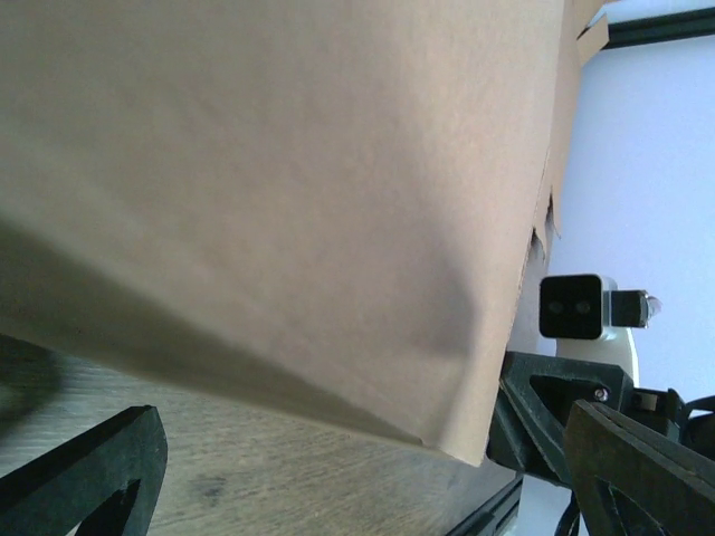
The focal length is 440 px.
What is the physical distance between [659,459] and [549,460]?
0.561 ft

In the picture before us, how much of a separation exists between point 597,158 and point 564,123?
0.109m

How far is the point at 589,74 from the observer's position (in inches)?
29.64

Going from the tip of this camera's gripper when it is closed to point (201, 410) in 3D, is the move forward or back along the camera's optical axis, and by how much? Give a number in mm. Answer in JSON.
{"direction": "forward", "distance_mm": 41}

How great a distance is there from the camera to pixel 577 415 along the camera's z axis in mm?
90

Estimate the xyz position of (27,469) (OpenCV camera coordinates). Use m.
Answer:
(-0.050, 0.029, 0.065)

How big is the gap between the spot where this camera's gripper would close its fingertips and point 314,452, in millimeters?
107

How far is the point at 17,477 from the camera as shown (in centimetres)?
6.2

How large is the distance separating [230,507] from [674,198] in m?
0.740

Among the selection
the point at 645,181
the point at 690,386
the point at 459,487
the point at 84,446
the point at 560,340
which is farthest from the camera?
the point at 645,181

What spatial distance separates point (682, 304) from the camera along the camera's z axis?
613 millimetres

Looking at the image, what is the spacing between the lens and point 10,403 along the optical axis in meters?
0.092

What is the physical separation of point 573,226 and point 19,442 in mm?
749

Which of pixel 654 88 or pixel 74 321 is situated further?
pixel 654 88

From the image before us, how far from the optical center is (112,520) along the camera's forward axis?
7.9cm

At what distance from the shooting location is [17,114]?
0.281 ft

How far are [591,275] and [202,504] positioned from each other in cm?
23.2

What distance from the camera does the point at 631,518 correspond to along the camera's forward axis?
78mm

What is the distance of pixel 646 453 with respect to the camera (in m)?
0.068

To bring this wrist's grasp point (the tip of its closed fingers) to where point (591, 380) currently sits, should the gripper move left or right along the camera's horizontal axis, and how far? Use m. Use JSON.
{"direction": "right", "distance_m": 0.118}

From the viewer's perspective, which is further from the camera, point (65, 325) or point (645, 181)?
point (645, 181)

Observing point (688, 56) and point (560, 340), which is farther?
point (688, 56)

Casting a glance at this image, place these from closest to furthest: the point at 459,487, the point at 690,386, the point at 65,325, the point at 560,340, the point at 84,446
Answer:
the point at 84,446, the point at 65,325, the point at 560,340, the point at 459,487, the point at 690,386

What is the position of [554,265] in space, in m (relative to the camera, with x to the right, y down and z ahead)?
(0.312, -0.011, 0.706)

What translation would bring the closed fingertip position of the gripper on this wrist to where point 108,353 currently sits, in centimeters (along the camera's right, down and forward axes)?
(-6.5, -1.4, 1.5)

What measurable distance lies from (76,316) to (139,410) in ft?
0.097

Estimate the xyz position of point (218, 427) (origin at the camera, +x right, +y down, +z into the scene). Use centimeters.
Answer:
(-4.7, 5.1, 14.2)
